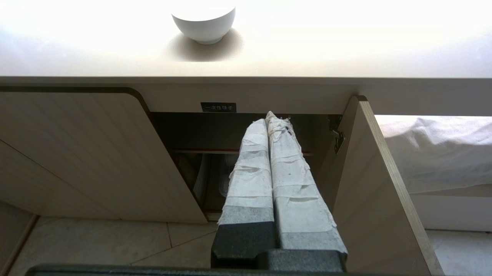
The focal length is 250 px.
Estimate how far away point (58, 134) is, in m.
0.556
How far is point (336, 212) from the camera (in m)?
0.564
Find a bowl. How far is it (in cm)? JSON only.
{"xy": [210, 29], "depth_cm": 40.1}
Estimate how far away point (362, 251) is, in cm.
43.8
